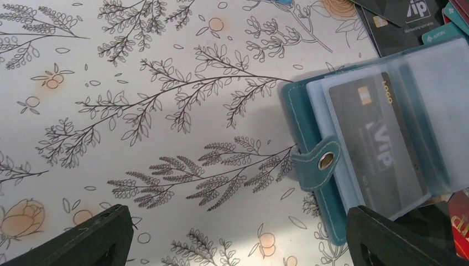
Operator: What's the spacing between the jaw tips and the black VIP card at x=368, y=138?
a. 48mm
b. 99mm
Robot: b
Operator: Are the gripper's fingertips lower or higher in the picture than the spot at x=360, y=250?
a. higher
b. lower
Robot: a
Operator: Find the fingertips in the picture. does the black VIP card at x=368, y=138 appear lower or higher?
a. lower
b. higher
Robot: b
